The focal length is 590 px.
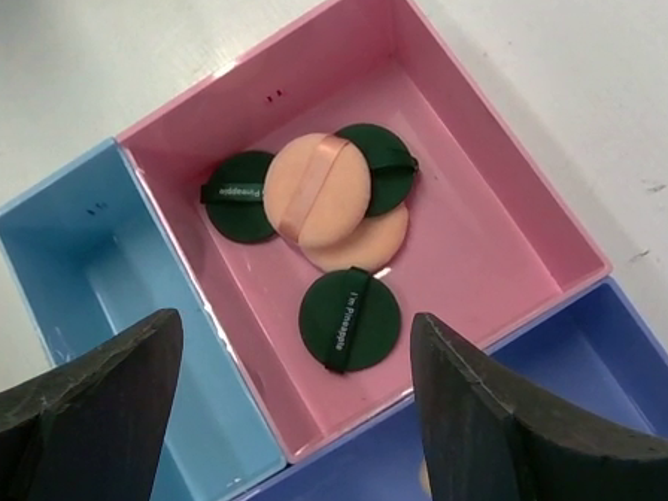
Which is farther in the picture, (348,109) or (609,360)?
(348,109)

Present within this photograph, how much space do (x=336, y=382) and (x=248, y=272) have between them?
7.6 cm

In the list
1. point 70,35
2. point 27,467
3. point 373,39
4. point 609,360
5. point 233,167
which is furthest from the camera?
point 70,35

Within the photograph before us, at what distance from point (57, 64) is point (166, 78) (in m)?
0.076

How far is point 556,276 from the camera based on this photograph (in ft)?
0.952

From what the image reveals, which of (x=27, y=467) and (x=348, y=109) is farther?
(x=348, y=109)

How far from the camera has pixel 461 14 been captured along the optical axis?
1.103 feet

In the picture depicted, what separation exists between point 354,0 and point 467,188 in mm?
111

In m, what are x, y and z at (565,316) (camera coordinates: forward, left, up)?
(0.293, -0.115, -0.033)

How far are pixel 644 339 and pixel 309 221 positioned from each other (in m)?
0.154

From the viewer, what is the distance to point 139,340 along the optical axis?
0.118 m

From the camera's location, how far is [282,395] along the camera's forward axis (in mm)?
281

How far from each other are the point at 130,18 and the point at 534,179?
270 mm

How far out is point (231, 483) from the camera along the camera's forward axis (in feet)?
0.981

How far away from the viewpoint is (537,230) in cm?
28.0

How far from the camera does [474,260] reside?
0.303 meters

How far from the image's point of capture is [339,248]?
296 millimetres

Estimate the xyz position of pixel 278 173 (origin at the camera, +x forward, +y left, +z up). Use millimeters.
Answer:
(301, 29, 39)

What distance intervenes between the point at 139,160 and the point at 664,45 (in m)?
0.282

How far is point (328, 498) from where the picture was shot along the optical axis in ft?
0.960

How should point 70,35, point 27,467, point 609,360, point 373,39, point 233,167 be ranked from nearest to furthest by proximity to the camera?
point 27,467 < point 609,360 < point 373,39 < point 233,167 < point 70,35

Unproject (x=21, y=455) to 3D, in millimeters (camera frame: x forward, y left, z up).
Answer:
(70, 38, -25)

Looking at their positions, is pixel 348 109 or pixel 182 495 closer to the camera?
pixel 182 495
